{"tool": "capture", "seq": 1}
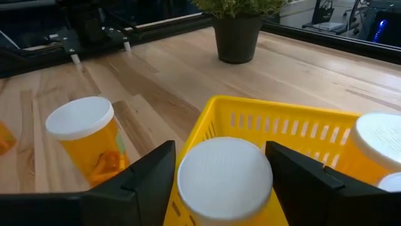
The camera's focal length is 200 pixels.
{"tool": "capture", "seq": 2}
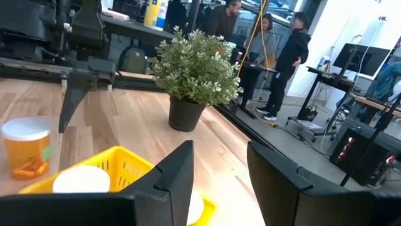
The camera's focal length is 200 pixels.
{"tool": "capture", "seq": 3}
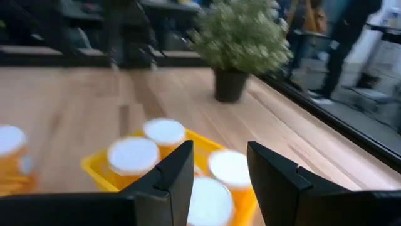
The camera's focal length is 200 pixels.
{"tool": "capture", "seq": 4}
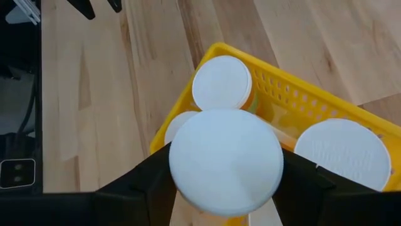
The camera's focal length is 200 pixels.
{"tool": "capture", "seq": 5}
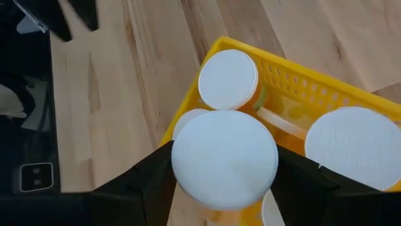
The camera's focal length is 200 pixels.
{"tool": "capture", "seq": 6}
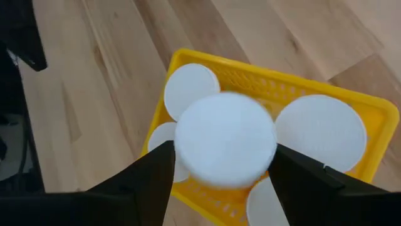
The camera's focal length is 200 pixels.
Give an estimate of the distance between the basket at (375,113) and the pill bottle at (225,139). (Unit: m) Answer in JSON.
{"answer_m": 0.088}
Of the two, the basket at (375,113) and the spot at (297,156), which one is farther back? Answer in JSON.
{"answer": "basket at (375,113)"}
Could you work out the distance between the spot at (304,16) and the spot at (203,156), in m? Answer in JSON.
{"answer_m": 0.168}
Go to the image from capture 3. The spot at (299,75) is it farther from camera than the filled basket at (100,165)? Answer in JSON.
{"answer": true}
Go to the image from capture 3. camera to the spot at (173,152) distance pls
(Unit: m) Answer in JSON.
{"answer_m": 0.089}
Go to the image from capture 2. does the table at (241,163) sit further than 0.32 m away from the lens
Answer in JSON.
{"answer": true}
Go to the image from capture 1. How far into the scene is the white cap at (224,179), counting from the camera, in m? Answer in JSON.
{"answer_m": 0.092}
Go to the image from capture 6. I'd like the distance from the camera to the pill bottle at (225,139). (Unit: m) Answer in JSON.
{"answer_m": 0.088}
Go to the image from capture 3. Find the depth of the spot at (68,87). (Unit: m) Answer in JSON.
{"answer_m": 0.436}
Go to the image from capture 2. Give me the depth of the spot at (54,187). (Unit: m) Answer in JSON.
{"answer_m": 0.172}
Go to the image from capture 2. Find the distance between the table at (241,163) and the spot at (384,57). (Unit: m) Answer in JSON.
{"answer_m": 3.293}
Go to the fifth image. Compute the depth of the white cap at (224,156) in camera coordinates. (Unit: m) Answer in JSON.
{"answer_m": 0.081}
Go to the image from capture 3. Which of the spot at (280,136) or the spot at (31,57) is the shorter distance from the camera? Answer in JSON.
{"answer": "spot at (280,136)"}
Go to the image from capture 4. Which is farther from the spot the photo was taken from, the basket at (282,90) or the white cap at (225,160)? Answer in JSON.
{"answer": "basket"}
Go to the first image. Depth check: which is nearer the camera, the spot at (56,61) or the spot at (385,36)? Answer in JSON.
{"answer": "spot at (56,61)"}
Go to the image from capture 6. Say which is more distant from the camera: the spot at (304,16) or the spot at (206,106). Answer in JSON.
{"answer": "spot at (304,16)"}
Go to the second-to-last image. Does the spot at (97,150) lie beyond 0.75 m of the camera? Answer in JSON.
{"answer": false}
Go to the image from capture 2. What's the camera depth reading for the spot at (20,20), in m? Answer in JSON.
{"answer_m": 0.192}
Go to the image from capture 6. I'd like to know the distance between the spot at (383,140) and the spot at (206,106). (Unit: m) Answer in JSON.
{"answer_m": 0.097}
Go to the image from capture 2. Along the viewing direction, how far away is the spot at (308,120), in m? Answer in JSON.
{"answer_m": 3.388}
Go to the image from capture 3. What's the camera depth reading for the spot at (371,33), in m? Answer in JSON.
{"answer_m": 2.848}
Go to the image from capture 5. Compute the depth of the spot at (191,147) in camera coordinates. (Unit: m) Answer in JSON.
{"answer_m": 0.084}
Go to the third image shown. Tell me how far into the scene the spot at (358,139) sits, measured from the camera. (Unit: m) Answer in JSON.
{"answer_m": 0.376}
